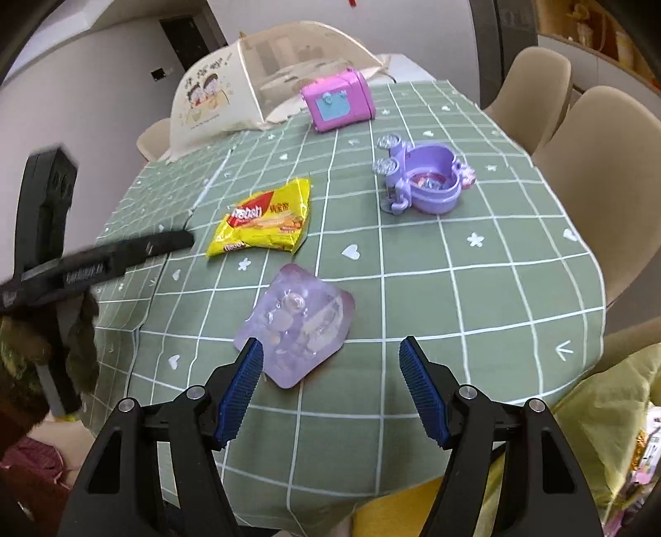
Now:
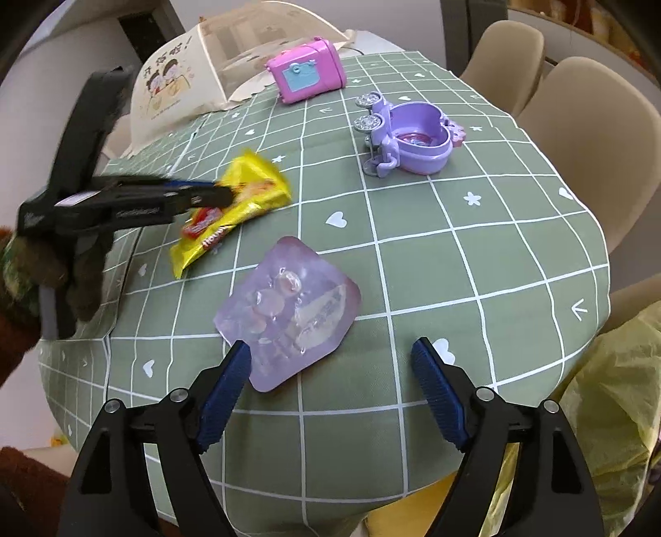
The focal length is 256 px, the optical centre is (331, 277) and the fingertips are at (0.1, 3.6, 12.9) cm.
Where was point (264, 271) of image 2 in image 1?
[273, 295]
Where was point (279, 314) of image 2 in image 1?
[290, 328]
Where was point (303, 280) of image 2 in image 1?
[305, 298]
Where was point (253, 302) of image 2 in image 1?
[265, 321]
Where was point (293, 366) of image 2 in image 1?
[302, 368]
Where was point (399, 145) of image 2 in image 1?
[411, 188]
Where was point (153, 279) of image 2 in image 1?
[186, 285]
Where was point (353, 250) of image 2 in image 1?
[361, 280]
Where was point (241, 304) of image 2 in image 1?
[257, 324]
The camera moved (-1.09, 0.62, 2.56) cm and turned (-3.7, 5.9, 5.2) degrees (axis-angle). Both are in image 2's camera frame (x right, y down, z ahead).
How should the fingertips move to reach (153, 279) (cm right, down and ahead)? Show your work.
In image 1: (186, 285)
Lens distortion: too large to triangulate
Depth by eye ≈ 19.3 cm
Right of the camera ≈ -16.2 cm
Down from the camera ≈ 0.1 cm
Offset = (right, down, depth) − fingertips = (-16.2, 0.1, 19.3) − (0.1, 3.6, 12.9) = (-16.3, -3.5, 6.4) cm
Between the fingers? no
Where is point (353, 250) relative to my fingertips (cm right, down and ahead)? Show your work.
In image 1: (361, 280)
Lens distortion: small
Corrected for the turn = (361, 280) rotated by (3.7, -5.9, -5.2) degrees = (334, 262)
Disparity in x = 334 − 353 = -19 px
Pixels from centre = 334 − 331 = 3 px
Depth = (focal length × move right − pixels from centre × move ahead) ÷ disparity = (256 × (-1.09) − 3 × 2.56) ÷ (-19) = (-279.04 − 7.68) ÷ (-19) = -286.72 ÷ (-19) = 15.1 cm
Right of the camera = (x − centre x) × depth ÷ focal length = (353 − 331) × 15.1 ÷ 256 = 1.3 cm
Down from the camera = (y − centre y) × depth ÷ focal length = (250 − 277) × 15.1 ÷ 256 = -1.6 cm
Offset = (right, down, depth) − fingertips = (1.3, -1.6, 15.1) − (0.1, 3.6, 12.9) = (1.2, -5.2, 2.2) cm
Between the fingers? no
